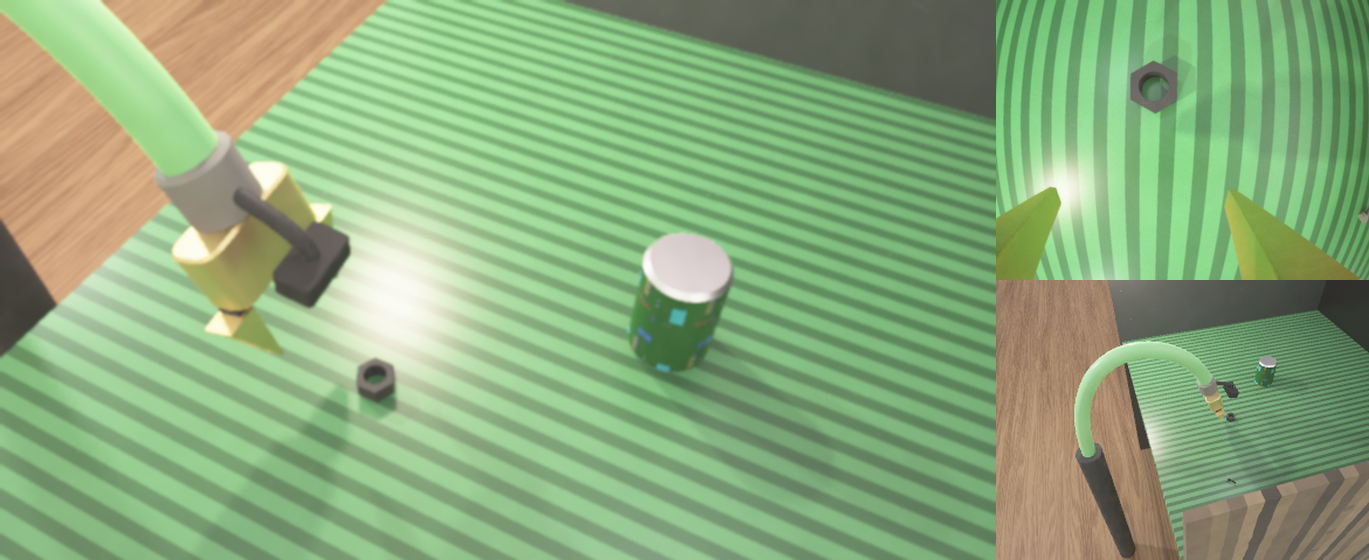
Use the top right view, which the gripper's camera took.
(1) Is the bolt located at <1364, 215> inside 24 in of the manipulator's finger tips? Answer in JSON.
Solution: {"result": true}
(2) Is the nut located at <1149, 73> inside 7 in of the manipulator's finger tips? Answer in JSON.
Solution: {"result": true}
